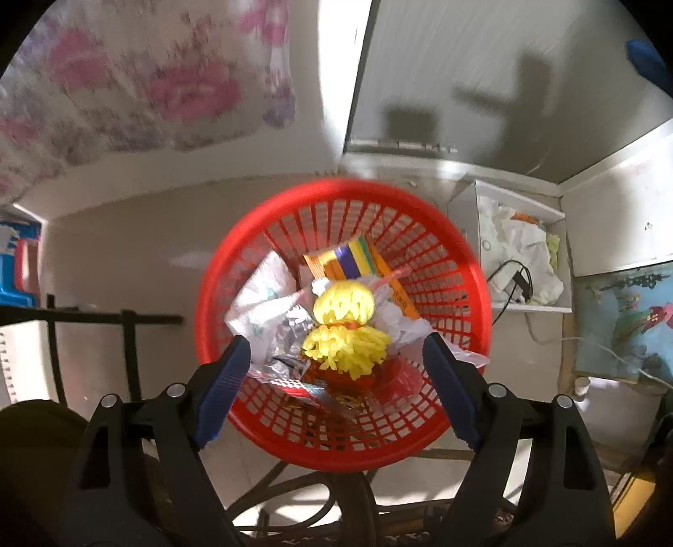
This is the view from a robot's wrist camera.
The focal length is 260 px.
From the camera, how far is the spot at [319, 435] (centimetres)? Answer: 18 cm
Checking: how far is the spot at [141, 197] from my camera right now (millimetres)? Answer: 576 mm
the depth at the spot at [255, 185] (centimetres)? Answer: 60 cm
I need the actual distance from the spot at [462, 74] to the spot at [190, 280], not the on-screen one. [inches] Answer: 28 in
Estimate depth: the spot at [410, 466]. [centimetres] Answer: 52 cm
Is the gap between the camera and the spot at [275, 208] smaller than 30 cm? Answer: yes
